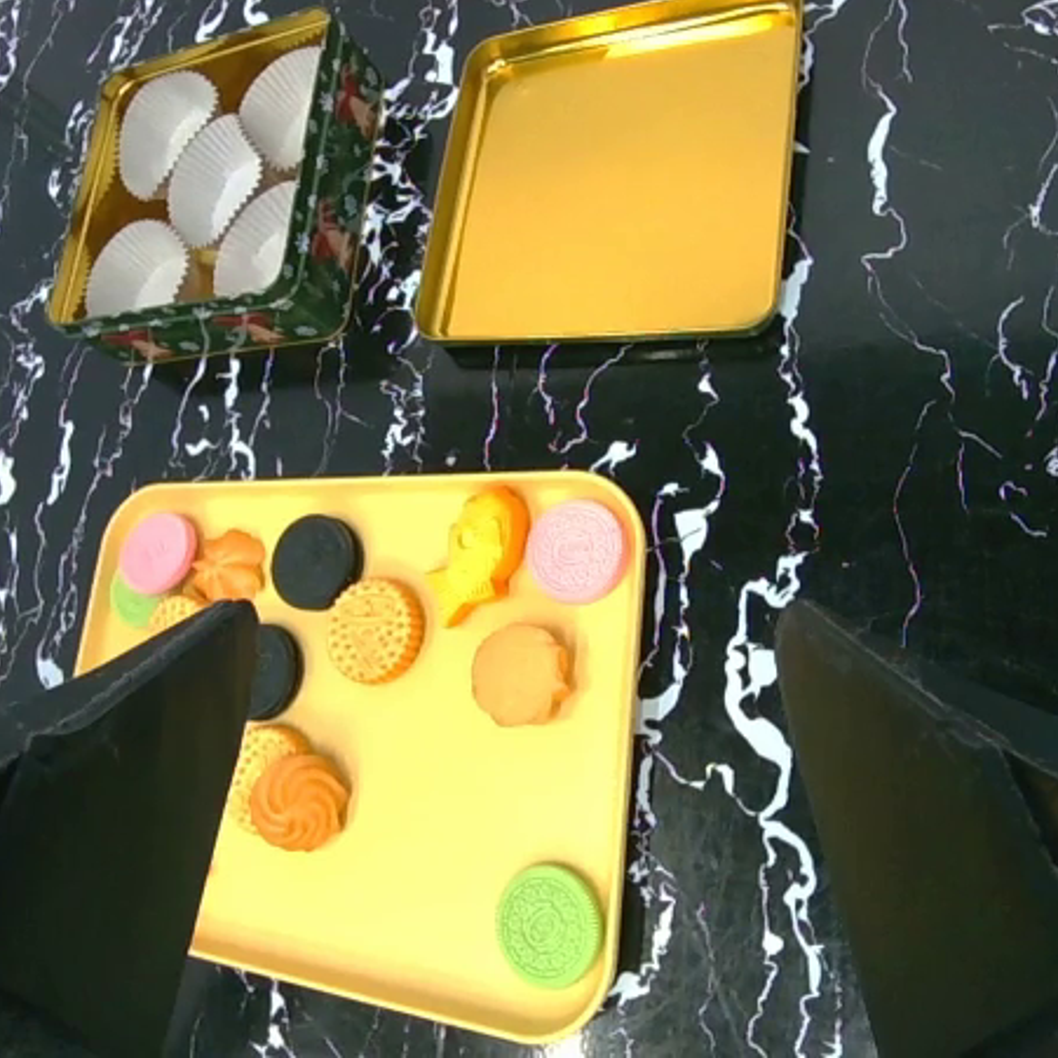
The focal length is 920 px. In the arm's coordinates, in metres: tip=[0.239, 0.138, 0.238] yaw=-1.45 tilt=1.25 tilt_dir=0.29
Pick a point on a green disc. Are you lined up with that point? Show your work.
Green disc: at (547, 906)
Spot straight below the gripper: (784, 736)
Offset right in the image ≈ -0.093 m
Offset up in the image ≈ -0.060 m
Image right, in the arm's axes = (cos(yaw), sin(yaw)) = (cos(-1.45), sin(-1.45)) = (0.121, -0.993)
Image up, in the arm's axes = (-sin(yaw), cos(yaw)) = (0.993, 0.121)
Move = offset right × image right + offset up × image up = -0.093 × (0.121, -0.993) + (-0.060) × (0.993, 0.121) = (-0.071, 0.085) m
Target = tip + move = (0.239, 0.138) + (-0.071, 0.085) = (0.168, 0.223) m
Distance to move = √((-0.071)² + 0.085²) = 0.111 m
Lined up (within 0.02 m)? 0.111 ≥ 0.02, so no
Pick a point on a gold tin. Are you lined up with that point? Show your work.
Gold tin: at (615, 172)
Spot straight below the gripper: (784, 736)
Offset right in the image ≈ -0.052 m
Offset up in the image ≈ 0.264 m
Image right, in the arm's axes = (cos(yaw), sin(yaw)) = (cos(-1.45), sin(-1.45)) = (0.121, -0.993)
Image up, in the arm's axes = (-sin(yaw), cos(yaw)) = (0.993, 0.121)
Move = offset right × image right + offset up × image up = -0.052 × (0.121, -0.993) + 0.264 × (0.993, 0.121) = (0.256, 0.084) m
Target = tip + move = (0.239, 0.138) + (0.256, 0.084) = (0.495, 0.222) m
Distance to move = √(0.256² + 0.084²) = 0.269 m
Lined up (within 0.02 m)? 0.269 ≥ 0.02, so no
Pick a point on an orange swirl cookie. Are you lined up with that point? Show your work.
Orange swirl cookie: at (296, 801)
Spot straight below the gripper: (784, 736)
Offset right in the image ≈ -0.204 m
Offset up in the image ≈ -0.021 m
Image right, in the arm's axes = (cos(yaw), sin(yaw)) = (cos(-1.45), sin(-1.45)) = (0.121, -0.993)
Image up, in the arm's axes = (-sin(yaw), cos(yaw)) = (0.993, 0.121)
Move = offset right × image right + offset up × image up = -0.204 × (0.121, -0.993) + (-0.021) × (0.993, 0.121) = (-0.046, 0.200) m
Target = tip + move = (0.239, 0.138) + (-0.046, 0.200) = (0.193, 0.338) m
Distance to move = √((-0.046)² + 0.200²) = 0.205 m
Lined up (within 0.02 m)? 0.205 ≥ 0.02, so no
